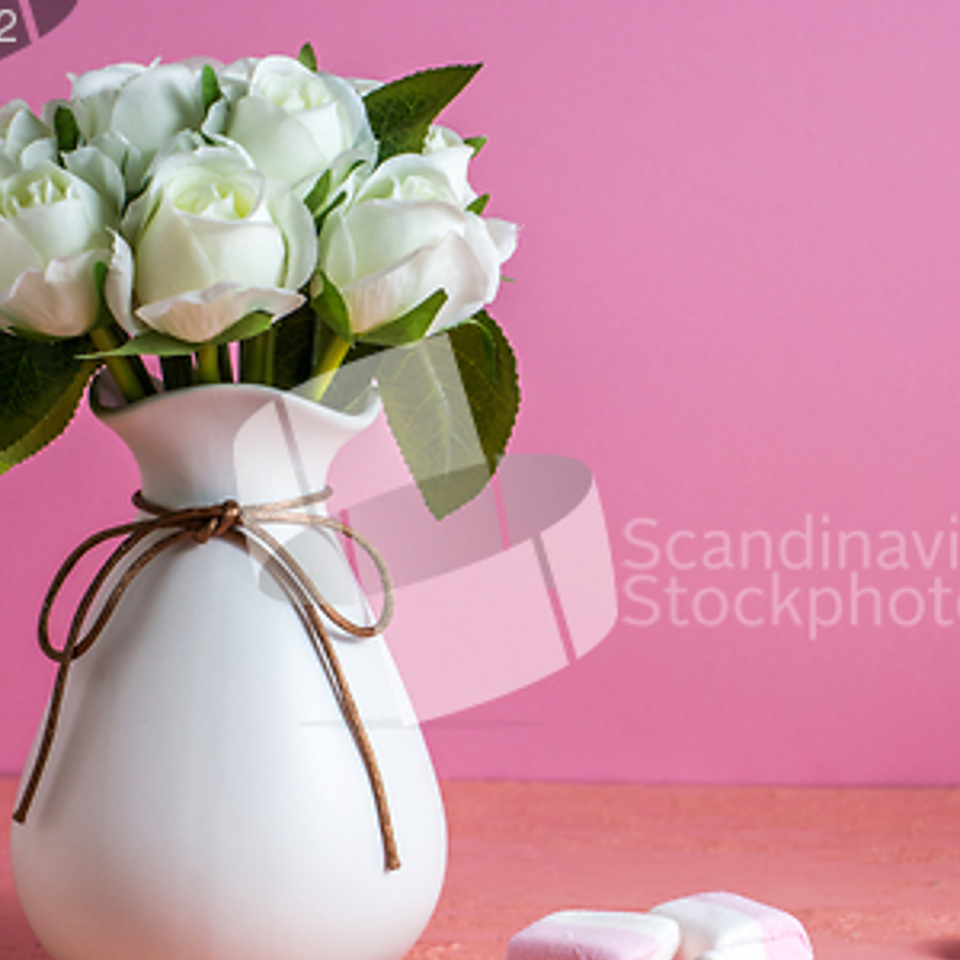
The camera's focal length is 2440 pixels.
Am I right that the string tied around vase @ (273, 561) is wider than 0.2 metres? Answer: Nope
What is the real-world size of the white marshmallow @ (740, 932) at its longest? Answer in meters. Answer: My estimate is 0.039 metres.
